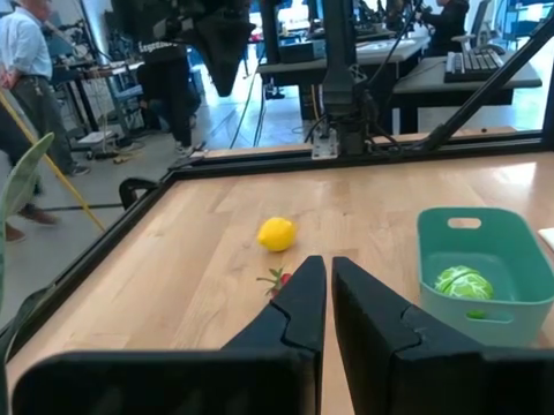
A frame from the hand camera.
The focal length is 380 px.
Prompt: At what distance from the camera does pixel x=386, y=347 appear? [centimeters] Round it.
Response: 6

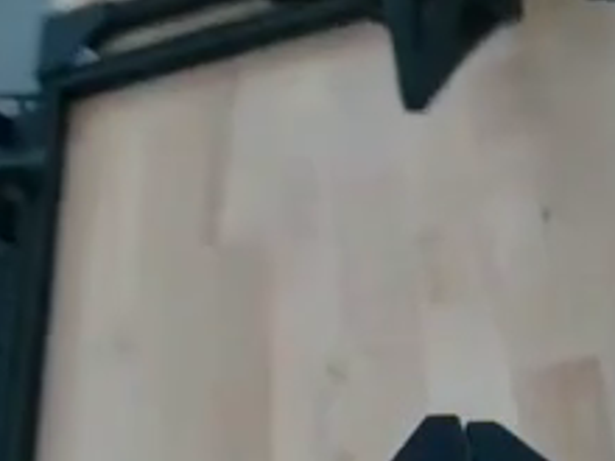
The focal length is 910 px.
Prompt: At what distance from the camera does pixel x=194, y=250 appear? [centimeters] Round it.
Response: 60

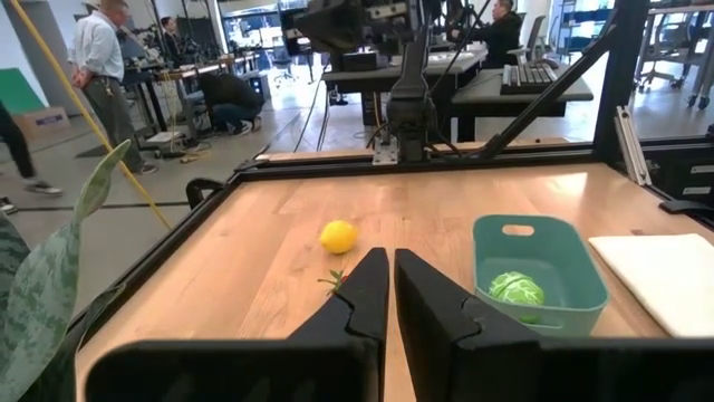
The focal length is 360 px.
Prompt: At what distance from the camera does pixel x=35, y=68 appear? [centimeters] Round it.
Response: 478

